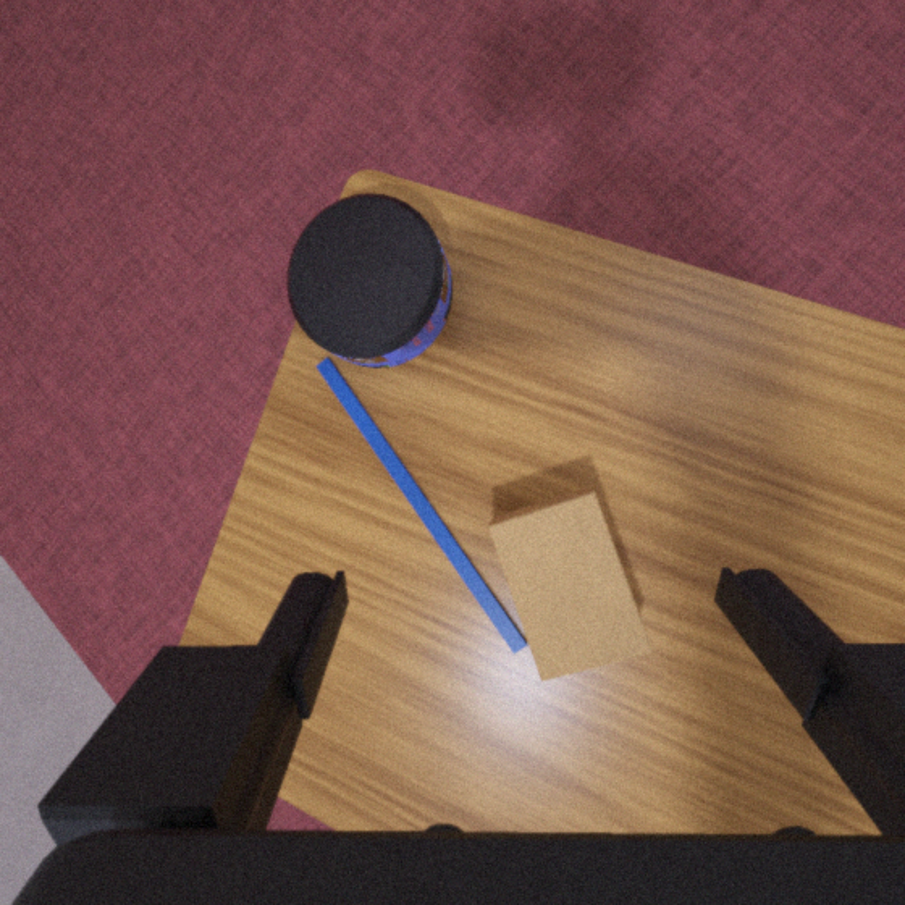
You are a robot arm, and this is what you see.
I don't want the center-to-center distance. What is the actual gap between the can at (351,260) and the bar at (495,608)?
0.5 centimeters

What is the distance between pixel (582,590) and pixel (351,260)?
19.8 centimeters

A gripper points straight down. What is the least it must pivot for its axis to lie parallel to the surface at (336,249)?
90°

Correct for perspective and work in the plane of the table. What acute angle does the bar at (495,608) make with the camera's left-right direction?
54°

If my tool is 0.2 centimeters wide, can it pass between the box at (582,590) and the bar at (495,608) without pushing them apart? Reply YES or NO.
YES

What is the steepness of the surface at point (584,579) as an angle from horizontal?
0°

